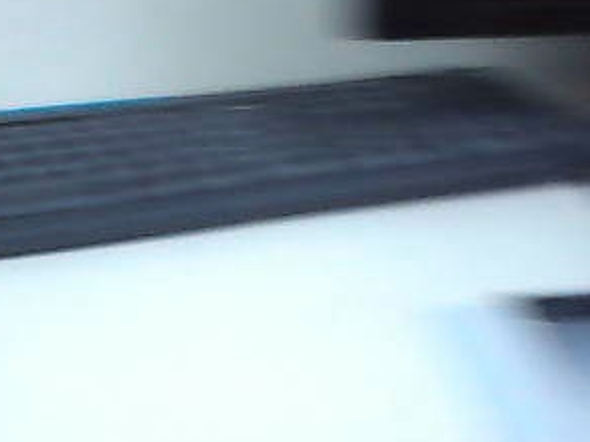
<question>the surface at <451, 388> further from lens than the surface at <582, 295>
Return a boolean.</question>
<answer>False</answer>
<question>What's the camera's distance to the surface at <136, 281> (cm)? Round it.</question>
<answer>38</answer>
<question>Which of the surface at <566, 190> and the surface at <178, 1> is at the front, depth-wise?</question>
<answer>surface at <566, 190></answer>
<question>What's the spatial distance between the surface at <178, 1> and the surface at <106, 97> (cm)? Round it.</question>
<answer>8</answer>
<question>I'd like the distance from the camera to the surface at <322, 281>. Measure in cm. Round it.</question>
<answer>38</answer>
